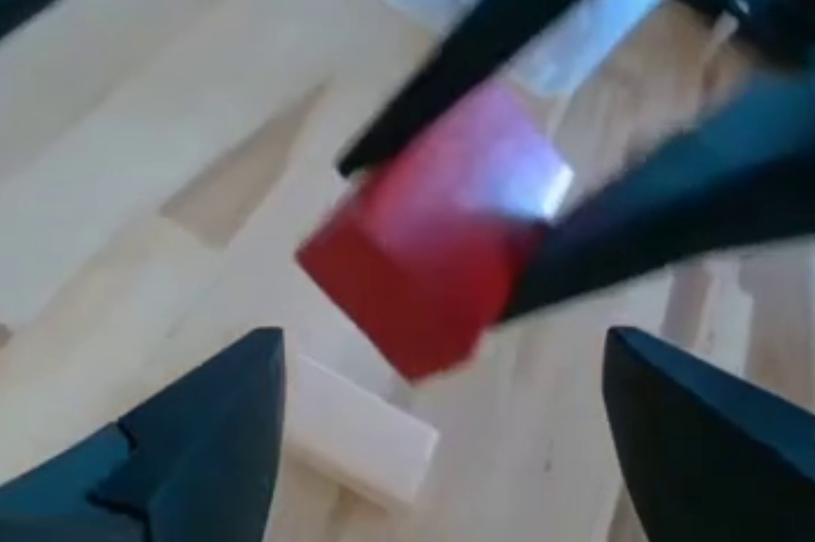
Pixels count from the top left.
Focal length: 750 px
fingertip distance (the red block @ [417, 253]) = 18 mm.
